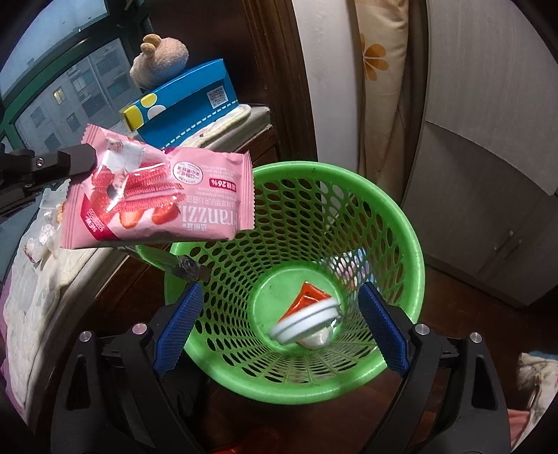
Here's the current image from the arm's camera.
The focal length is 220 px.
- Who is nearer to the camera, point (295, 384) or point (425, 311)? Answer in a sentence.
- Between point (295, 384) and point (425, 311), the one that comes first in depth is point (295, 384).
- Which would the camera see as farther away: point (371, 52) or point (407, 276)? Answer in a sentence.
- From the camera's viewpoint, the farther of point (371, 52) and point (407, 276) is point (371, 52).
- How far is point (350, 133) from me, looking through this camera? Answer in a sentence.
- The camera is separated from point (350, 133) by 22.7 inches.
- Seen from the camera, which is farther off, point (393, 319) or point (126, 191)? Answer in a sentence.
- Between point (126, 191) and point (393, 319), the one that lies farther from the camera is point (126, 191).
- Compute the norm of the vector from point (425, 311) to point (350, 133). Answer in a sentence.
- Measured in 3D, the distance from point (425, 311) to point (350, 133) is 24.2 inches.
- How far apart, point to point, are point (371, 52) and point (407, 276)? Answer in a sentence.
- The 3D distance between point (371, 52) and point (407, 276) comes to 19.0 inches.
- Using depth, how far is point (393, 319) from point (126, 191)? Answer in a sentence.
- The 3D distance between point (393, 319) and point (126, 191) comes to 5.9 inches.
